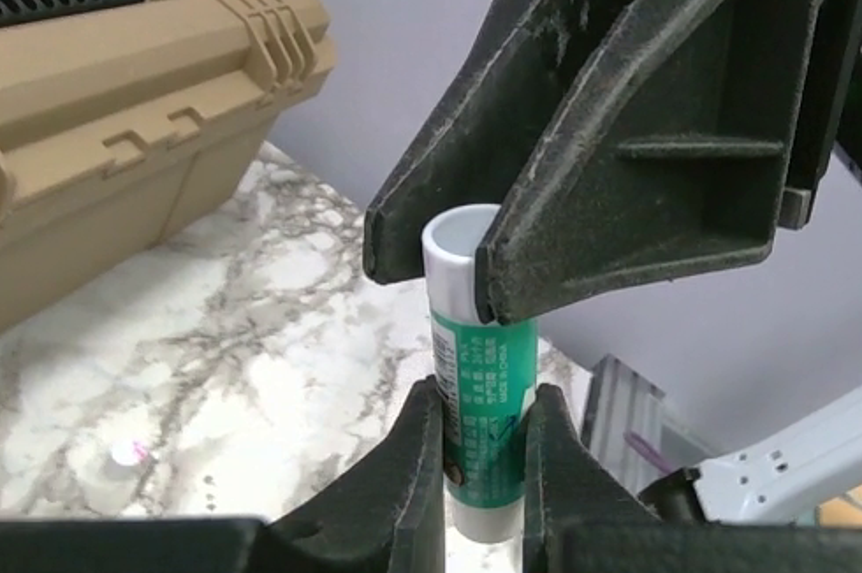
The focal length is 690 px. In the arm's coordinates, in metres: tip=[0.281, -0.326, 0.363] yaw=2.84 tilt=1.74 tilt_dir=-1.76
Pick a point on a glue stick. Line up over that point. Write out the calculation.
Glue stick: pixel (482, 361)
Going straight down, the gripper lands at: (495, 399)
Offset right in the picture ≈ -0.015 m
Offset up in the picture ≈ -0.015 m, ignoring height (the point only appears above the landing spot because of the viewpoint)
Picture right, in the arm's axes = (cos(yaw), sin(yaw)) = (cos(2.84), sin(2.84)) = (-0.955, 0.297)
Picture up, in the arm's axes = (-sin(yaw), cos(yaw)) = (-0.297, -0.955)
Move = offset right × picture right + offset up × picture up = -0.015 × (-0.955, 0.297) + (-0.015) × (-0.297, -0.955) = (0.019, 0.010) m
Goal = tip + move = (0.281, -0.326) + (0.019, 0.010) = (0.300, -0.316) m
Length of the move = √(0.019² + 0.010²) = 0.021 m
Lined up to begin with (within 0.02 m)? 0.021 ≥ 0.02, so no
